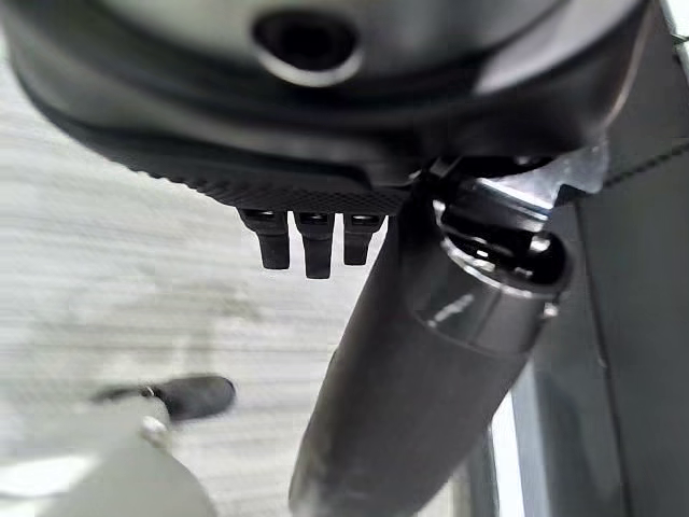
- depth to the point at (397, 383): 9.1 centimetres
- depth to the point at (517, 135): 6.0 centimetres
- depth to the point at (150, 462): 23.0 centimetres
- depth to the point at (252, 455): 56.3 centimetres
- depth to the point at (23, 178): 51.5 centimetres
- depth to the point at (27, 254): 49.7 centimetres
